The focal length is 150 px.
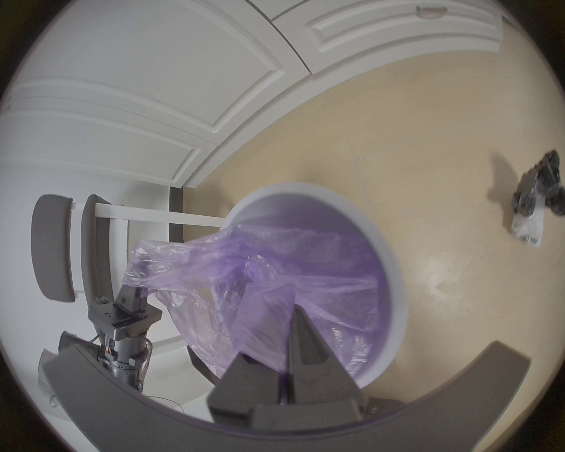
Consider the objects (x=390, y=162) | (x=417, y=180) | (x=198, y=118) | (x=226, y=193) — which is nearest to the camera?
(x=417, y=180)

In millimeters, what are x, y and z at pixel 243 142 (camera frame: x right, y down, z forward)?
(-154, -330, 545)

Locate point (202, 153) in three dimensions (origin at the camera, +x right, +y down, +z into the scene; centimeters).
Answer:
(-32.2, -29.3, 53.4)

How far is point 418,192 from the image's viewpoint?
23.9cm

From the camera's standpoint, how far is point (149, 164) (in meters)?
0.487

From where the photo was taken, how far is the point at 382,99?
0.270 metres

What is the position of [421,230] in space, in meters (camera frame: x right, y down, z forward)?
(0.272, 0.007, 0.234)

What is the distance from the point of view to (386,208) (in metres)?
0.278

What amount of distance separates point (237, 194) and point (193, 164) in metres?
0.262

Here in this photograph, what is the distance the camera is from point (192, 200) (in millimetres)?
825

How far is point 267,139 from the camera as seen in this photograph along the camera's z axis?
48.6 cm

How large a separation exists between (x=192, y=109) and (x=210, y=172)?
378 mm

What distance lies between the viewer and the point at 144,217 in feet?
0.815

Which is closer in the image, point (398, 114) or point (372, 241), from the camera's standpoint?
point (372, 241)

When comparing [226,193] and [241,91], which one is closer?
[241,91]

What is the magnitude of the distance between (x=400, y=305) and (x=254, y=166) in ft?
1.780

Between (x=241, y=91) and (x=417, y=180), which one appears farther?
(x=241, y=91)

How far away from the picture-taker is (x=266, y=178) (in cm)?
47.5

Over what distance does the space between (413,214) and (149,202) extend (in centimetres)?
119.0

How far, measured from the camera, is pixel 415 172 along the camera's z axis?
0.242 meters

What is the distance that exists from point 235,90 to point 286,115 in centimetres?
18.8

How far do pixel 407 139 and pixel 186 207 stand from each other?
1.086 meters

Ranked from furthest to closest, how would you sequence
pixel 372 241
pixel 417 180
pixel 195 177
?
1. pixel 195 177
2. pixel 417 180
3. pixel 372 241
